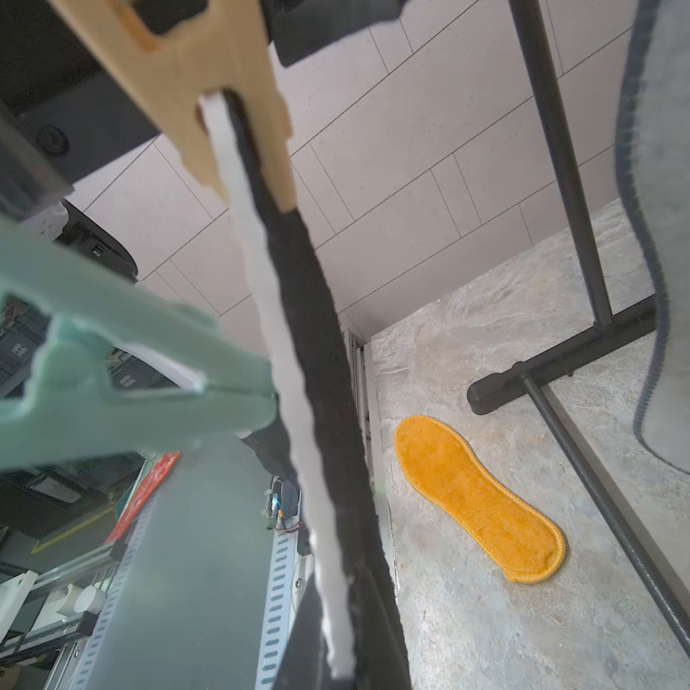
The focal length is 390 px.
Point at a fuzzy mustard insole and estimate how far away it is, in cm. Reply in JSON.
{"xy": [520, 537], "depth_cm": 35.5}
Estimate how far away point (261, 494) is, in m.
0.625
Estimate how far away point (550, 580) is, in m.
0.327
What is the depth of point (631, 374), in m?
0.398
